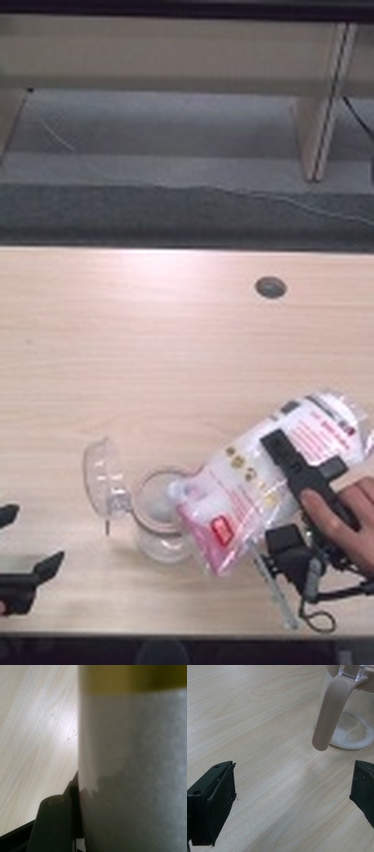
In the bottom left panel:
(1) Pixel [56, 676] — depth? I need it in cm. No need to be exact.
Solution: 24 cm.
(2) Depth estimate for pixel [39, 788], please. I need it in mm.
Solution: 301 mm.
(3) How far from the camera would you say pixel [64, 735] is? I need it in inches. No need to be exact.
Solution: 12 in.
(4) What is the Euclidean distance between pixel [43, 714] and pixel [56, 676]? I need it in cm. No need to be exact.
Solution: 5 cm.
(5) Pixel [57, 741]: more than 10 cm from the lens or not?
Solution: Yes.
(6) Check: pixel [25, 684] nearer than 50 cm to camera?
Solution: Yes.
